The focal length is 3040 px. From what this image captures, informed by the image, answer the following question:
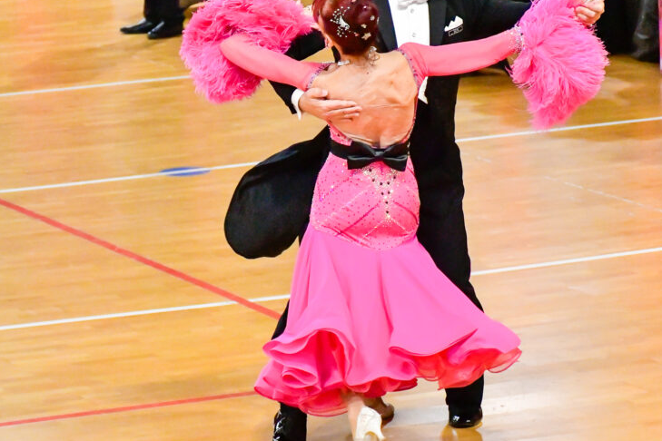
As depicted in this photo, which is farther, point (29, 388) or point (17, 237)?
point (17, 237)

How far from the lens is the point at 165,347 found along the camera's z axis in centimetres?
1063

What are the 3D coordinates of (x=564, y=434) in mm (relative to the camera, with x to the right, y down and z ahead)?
(678, 621, 8840)

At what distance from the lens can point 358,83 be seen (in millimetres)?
8089

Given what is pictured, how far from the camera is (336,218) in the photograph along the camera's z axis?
8211 millimetres

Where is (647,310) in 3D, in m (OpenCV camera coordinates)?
(1.14, 0.32, 10.91)

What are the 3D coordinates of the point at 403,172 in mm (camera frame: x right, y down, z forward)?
(198, -130, 8293)

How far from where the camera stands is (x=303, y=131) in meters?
17.0

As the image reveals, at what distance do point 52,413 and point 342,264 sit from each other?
5.40 ft

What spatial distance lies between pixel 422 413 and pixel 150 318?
2.21 metres

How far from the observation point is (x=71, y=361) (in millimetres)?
10423

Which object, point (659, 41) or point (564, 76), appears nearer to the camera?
point (564, 76)

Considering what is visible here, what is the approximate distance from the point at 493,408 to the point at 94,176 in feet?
20.9

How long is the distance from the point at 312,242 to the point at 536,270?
150 inches

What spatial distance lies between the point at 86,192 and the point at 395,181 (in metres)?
6.72

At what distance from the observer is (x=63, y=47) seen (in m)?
22.0

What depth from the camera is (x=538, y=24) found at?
27.4 ft

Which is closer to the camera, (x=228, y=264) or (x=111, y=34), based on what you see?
(x=228, y=264)

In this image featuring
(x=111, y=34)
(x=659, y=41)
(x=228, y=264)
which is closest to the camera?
(x=228, y=264)

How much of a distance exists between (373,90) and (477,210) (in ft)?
18.8

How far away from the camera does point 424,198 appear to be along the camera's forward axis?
8.72 m

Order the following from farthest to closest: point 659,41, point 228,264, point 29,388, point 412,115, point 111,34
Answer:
point 111,34 > point 659,41 > point 228,264 > point 29,388 > point 412,115

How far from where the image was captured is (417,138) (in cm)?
867
